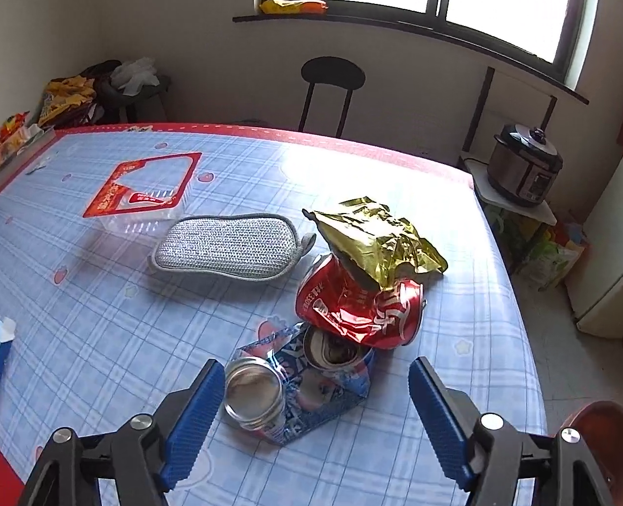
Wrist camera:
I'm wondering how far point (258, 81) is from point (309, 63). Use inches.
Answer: 12 in
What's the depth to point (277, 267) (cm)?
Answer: 29 cm
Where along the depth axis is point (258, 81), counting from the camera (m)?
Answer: 1.17 m
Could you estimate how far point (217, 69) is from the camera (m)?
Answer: 1.14 m
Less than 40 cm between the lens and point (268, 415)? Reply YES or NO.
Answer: YES
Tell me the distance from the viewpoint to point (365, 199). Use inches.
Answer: 13 in
